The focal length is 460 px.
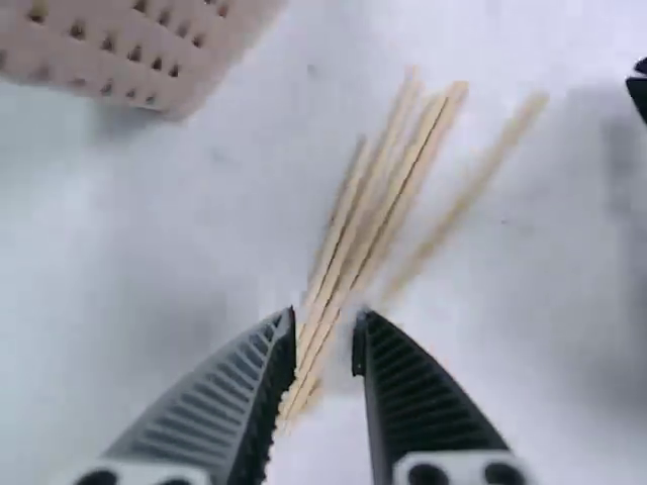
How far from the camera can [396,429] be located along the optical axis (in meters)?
0.087

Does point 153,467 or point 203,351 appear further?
point 203,351

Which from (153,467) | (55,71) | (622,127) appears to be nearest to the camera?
(153,467)

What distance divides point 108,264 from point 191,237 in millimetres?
49

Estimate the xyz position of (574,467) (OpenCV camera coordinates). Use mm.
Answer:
(125, 111, 228)

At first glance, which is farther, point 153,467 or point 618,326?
point 618,326

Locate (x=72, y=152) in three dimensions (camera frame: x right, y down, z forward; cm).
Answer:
(-13.2, -4.9, 24.0)

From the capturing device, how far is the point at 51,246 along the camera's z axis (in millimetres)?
249

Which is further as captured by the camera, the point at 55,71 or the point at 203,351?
the point at 203,351

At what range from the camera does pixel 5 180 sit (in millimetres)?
247

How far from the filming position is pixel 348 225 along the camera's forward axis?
0.746 feet

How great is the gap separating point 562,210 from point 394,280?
84 millimetres

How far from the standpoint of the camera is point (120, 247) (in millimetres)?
244

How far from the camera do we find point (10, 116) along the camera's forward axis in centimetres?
24.3

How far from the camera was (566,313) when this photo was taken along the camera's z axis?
21.9cm

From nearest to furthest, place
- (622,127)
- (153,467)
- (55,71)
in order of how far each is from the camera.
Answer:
(153,467), (55,71), (622,127)

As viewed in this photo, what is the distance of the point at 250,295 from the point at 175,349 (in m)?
0.052

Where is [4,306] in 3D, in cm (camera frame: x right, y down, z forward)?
(-17.9, 3.5, 25.7)

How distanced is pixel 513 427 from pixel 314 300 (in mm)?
117

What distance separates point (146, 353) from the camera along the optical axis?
250 millimetres

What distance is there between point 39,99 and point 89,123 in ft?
0.100

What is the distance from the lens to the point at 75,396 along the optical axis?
259 millimetres
